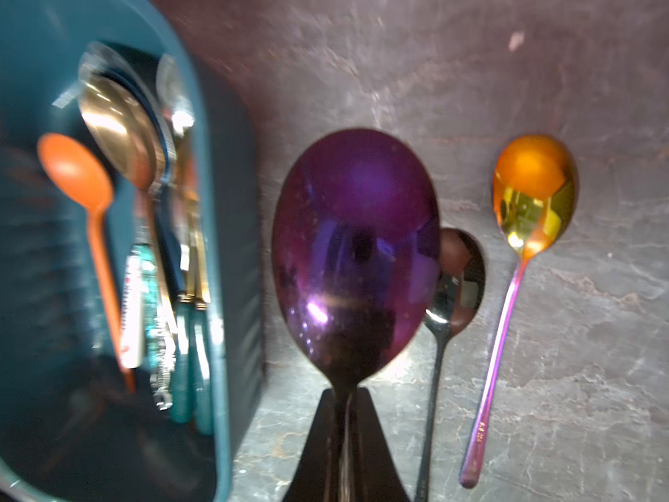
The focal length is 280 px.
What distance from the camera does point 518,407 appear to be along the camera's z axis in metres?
0.17

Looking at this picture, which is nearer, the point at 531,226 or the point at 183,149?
the point at 531,226

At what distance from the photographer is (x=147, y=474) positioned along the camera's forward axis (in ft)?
0.59

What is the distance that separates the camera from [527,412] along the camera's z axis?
0.558 ft

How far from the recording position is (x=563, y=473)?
175 mm

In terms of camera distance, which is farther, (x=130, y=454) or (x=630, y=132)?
(x=130, y=454)

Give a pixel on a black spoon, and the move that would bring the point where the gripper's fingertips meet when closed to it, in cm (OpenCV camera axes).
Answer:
(461, 282), offset (6.6, -3.3, 5.6)

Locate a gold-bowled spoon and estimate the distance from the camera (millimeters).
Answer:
(532, 191), 134 millimeters

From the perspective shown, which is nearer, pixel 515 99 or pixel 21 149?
pixel 515 99

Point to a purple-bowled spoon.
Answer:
[356, 252]

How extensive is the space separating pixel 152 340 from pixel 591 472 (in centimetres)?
29.5

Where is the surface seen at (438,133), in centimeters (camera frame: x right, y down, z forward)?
(5.5, -5.8, 14.6)

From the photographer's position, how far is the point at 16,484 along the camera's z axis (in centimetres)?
17.3

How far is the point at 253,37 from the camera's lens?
0.506ft

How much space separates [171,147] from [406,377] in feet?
0.62

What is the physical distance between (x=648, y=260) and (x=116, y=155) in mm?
286

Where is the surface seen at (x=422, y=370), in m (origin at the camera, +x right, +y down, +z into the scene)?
(0.056, 0.071, 0.178)

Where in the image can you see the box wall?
(239, 261)

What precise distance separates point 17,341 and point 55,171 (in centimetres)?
10.2

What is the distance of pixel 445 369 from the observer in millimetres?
175

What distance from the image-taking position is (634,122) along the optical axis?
0.418 ft
